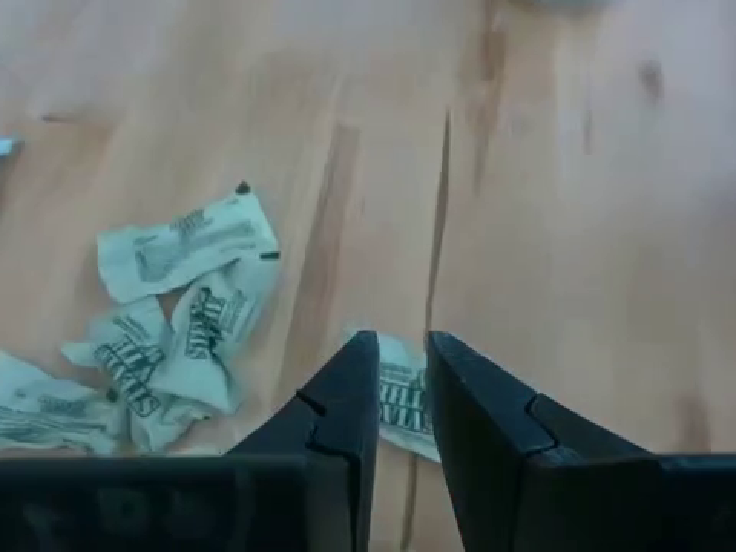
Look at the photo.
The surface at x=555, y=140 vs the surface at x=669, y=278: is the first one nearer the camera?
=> No
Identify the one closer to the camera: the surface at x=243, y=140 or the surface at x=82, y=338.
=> The surface at x=82, y=338
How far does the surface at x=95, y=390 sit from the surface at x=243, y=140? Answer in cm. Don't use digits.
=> Ten centimetres
